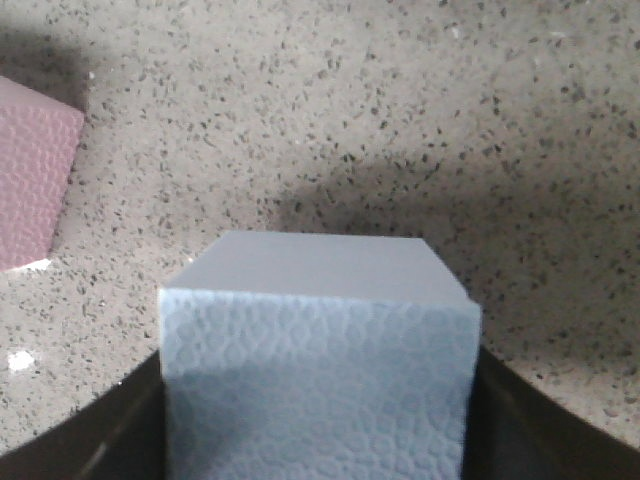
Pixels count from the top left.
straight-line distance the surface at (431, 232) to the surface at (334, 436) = 0.080 m
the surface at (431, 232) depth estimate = 0.158 m
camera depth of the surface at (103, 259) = 0.186 m
